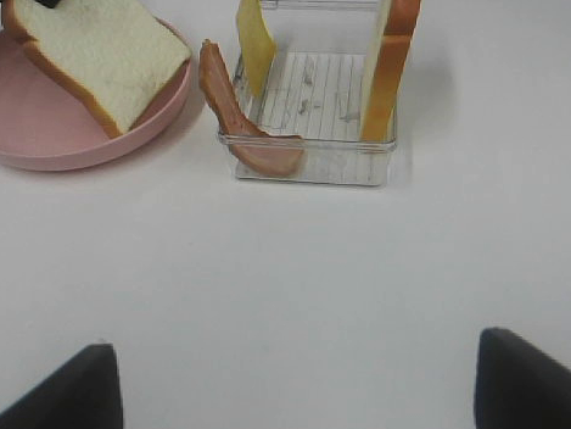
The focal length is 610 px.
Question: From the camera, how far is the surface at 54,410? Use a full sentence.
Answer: The depth of the surface at 54,410 is 91 mm.

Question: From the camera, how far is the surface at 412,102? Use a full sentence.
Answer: The depth of the surface at 412,102 is 537 mm.

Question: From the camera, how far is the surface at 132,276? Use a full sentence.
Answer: The depth of the surface at 132,276 is 429 mm.

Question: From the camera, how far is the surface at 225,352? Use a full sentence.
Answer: The depth of the surface at 225,352 is 386 mm.

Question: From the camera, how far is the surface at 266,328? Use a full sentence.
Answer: The depth of the surface at 266,328 is 396 mm.

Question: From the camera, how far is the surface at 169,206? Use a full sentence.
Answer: The depth of the surface at 169,206 is 470 mm.

